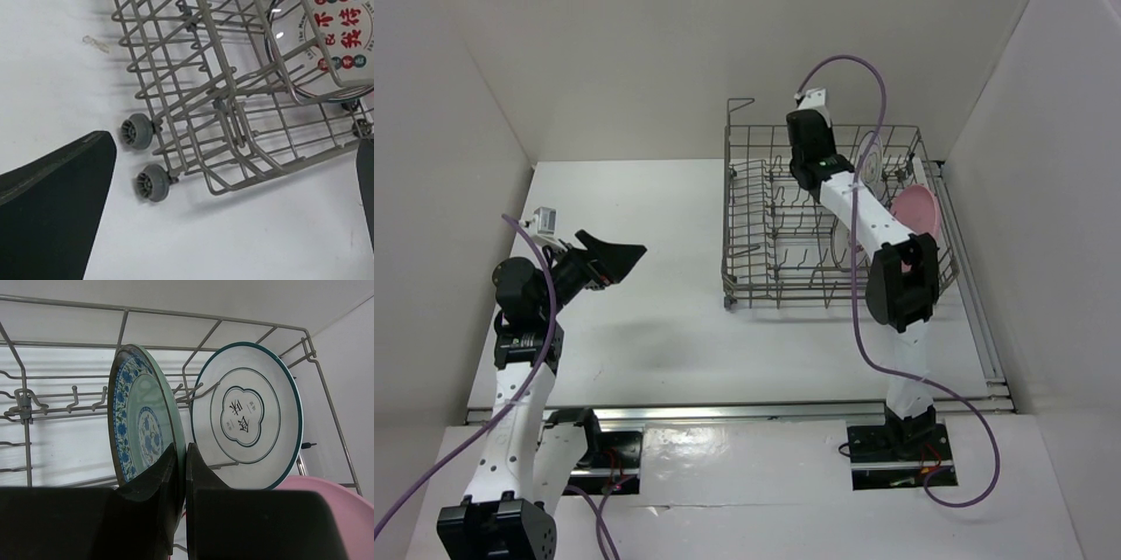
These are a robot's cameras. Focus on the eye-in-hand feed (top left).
### How far away does the rack at pixel [183, 9] sit from the point where this was shot? Tell me briefly.
The rack at pixel [183, 9] has a depth from the camera of 0.546 metres.

### In this picture, how far from the camera is pixel [183, 124]? Tell me briefly.
Seen from the camera, pixel [183, 124] lies at a depth of 0.498 metres.

### Depth reading at pixel [297, 33]? Tell me briefly.
From where the picture was taken, pixel [297, 33] is about 0.619 metres away.

### How far do you reckon pixel [138, 75] is from the rack at pixel [183, 9]? Tell me briefly.
Pixel [138, 75] and the rack at pixel [183, 9] sit about 0.128 metres from each other.

